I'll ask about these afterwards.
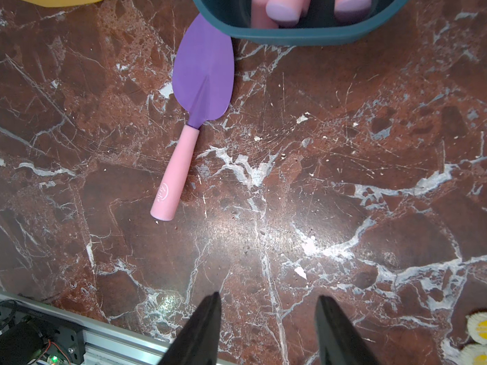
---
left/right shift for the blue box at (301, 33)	right: 2.2 centimetres
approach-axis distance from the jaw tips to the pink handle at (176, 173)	16.2 centimetres
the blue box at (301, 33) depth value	15.8 centimetres
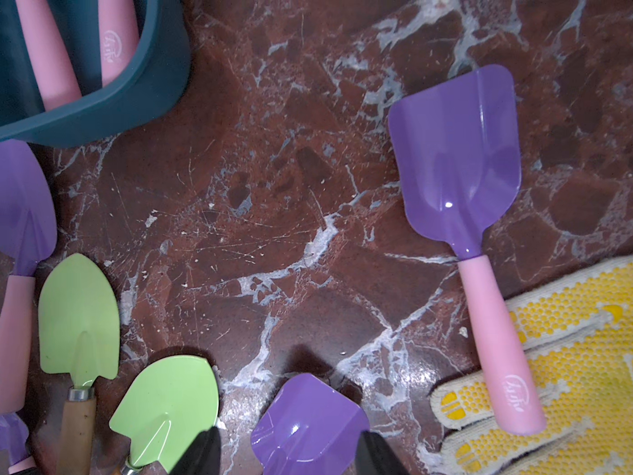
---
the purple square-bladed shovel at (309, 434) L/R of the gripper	right
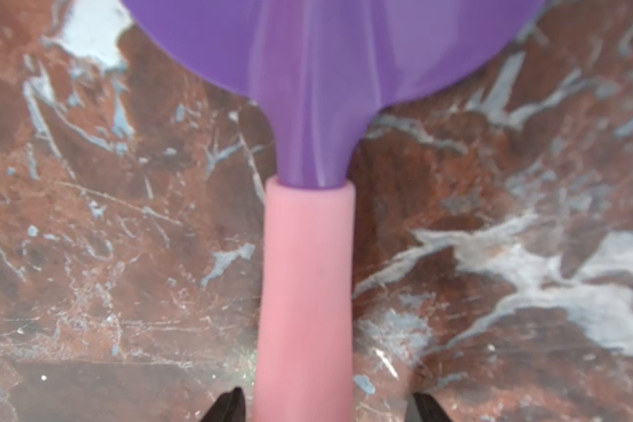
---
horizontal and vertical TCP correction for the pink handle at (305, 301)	left: 0.4 centimetres / up: 4.5 centimetres
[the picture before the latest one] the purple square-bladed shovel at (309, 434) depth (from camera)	22.7 centimetres
